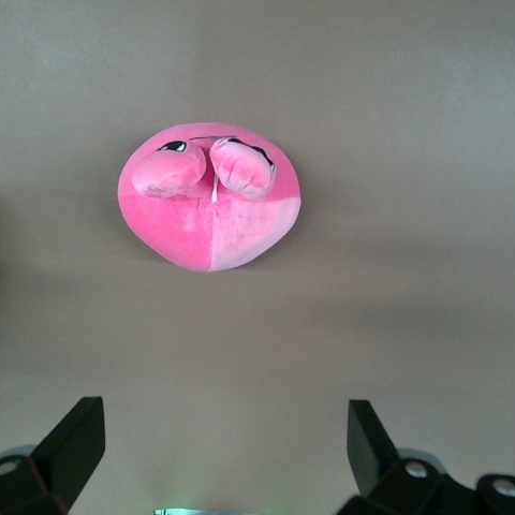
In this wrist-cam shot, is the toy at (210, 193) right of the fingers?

no

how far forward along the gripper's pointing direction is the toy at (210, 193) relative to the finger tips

~20.2 cm

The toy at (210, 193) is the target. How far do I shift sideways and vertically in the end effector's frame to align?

2.7 cm to the left / 9.3 cm up

